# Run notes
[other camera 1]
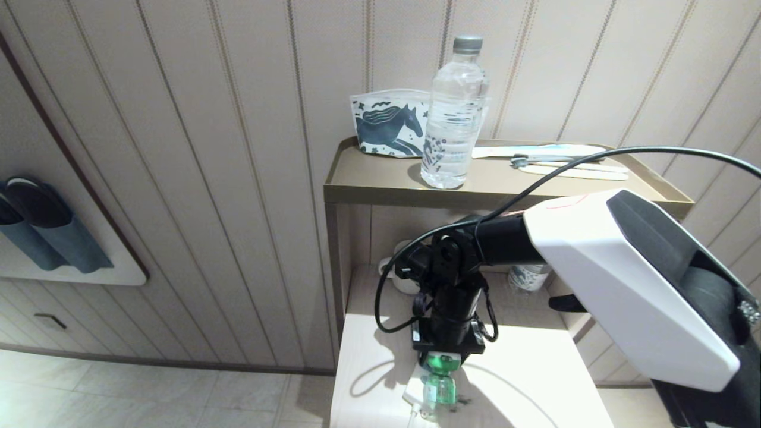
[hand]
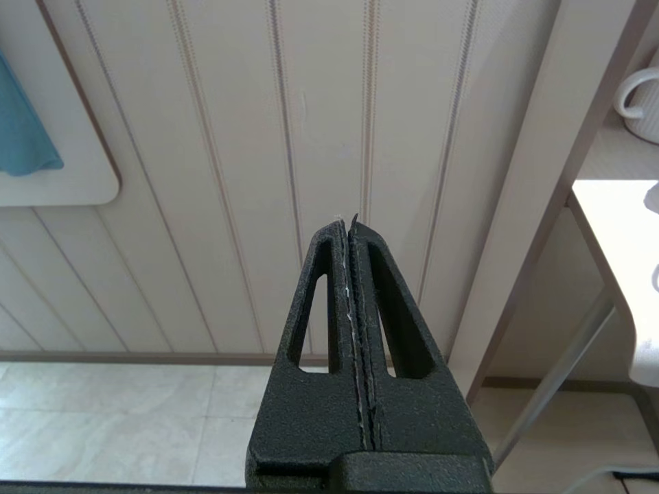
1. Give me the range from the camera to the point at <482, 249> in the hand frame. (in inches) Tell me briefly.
33.6 inches from the camera.
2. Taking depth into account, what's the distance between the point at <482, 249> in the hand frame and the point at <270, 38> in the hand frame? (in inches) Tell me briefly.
It's about 21.0 inches.
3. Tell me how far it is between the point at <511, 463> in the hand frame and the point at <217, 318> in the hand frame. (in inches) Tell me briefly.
Roughly 29.5 inches.
